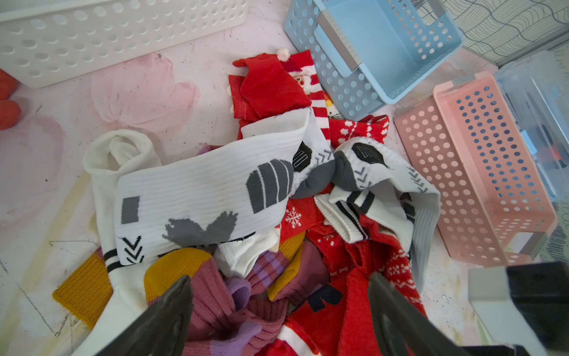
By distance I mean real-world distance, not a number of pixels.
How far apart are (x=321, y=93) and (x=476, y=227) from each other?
1.024 ft

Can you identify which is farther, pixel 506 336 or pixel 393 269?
pixel 393 269

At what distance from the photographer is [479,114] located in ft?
1.367

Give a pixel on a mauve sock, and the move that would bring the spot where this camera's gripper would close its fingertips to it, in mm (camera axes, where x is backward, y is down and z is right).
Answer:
[212, 296], offset (-61, 40, -53)

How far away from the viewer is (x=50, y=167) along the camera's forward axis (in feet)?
0.647

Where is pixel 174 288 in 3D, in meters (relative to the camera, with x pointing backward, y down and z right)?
(-0.084, 0.045, -0.044)

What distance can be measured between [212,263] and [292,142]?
0.120 metres

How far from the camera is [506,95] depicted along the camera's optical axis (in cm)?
39.5

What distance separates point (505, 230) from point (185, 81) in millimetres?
613

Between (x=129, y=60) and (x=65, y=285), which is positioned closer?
(x=65, y=285)

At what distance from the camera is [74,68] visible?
0.206 metres

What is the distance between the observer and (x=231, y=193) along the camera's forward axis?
0.175 m

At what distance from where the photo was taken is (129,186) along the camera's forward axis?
7.26 inches

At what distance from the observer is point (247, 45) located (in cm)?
30.3

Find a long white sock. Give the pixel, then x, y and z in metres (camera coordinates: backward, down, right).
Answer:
(200, 190), at (-0.186, 0.015, -0.074)

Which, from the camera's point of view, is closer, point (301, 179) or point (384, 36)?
point (301, 179)

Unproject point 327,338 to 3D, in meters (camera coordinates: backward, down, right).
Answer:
(-0.191, 0.148, 0.045)

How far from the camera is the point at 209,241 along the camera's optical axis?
0.183 meters

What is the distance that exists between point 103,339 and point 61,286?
0.188ft
